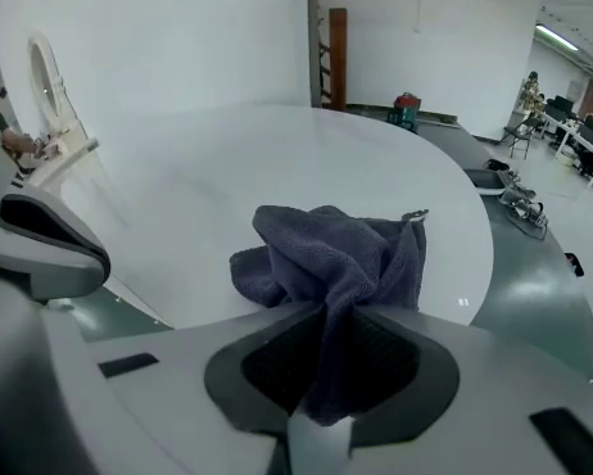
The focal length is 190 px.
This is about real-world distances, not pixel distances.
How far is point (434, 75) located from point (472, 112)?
0.919 metres

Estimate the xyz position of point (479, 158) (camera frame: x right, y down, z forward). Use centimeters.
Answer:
(194.9, -80.9, 138.8)

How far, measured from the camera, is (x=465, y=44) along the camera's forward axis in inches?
46.96

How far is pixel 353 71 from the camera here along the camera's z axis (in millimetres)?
2149

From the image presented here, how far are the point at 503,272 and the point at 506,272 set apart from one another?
0.018 metres

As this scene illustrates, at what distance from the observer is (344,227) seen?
0.122 m

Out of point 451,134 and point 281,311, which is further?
point 451,134

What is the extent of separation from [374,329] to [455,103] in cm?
363.4

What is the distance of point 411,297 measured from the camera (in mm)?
107

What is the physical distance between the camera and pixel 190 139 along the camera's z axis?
380 mm

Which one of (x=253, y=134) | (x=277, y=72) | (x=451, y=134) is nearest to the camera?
(x=253, y=134)

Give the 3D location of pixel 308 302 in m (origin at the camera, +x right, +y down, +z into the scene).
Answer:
(0.006, 0.037, 0.110)

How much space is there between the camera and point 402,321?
0.072 meters

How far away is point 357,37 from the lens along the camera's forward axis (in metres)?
1.756

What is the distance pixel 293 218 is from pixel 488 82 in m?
3.795

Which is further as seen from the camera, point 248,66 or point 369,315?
point 248,66

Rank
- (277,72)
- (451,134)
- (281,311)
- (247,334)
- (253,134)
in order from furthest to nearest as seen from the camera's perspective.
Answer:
(451,134) > (277,72) > (253,134) > (281,311) > (247,334)

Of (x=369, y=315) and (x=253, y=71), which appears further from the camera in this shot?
(x=253, y=71)

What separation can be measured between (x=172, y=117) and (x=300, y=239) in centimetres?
70.8

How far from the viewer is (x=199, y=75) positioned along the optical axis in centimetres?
45.2

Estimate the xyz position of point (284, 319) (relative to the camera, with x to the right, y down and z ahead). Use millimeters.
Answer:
(-7, 39, 92)

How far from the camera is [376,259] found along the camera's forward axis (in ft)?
0.361

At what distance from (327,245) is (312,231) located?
0.016 metres
